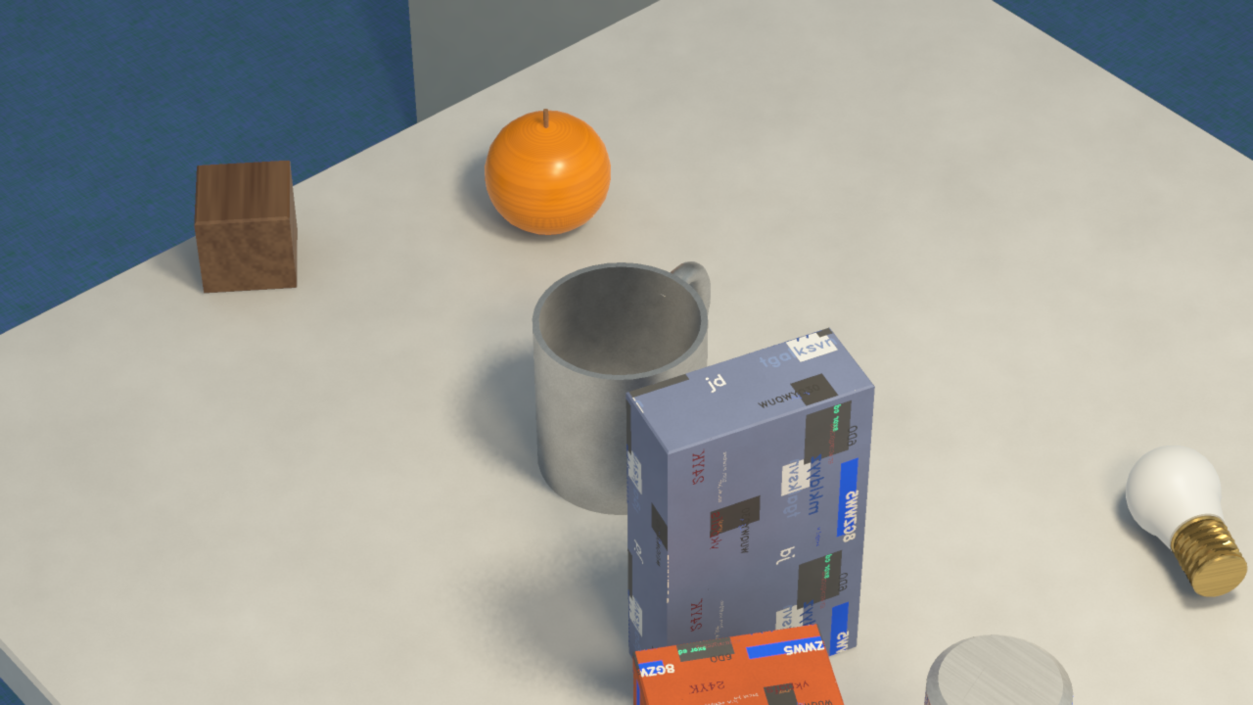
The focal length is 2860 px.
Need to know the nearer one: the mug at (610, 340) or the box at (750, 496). box
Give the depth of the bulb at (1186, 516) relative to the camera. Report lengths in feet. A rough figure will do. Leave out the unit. 4
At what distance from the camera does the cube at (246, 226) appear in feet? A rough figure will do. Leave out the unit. 4
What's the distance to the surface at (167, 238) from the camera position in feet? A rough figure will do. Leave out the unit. 9
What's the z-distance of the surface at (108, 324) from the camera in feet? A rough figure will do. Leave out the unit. 5
